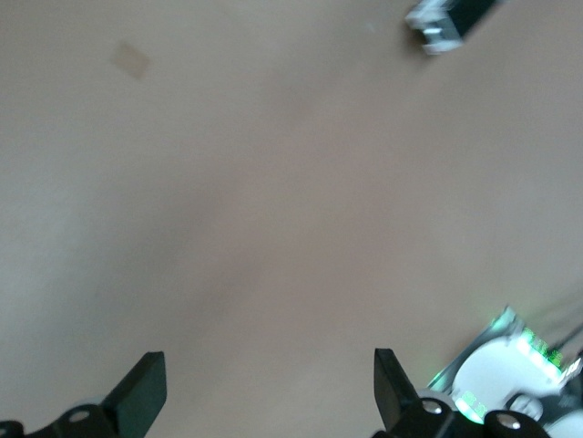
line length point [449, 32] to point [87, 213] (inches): 17
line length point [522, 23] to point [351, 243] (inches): 13
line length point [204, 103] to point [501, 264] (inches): 20
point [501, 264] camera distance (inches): 22
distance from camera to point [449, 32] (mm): 367
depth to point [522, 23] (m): 0.42
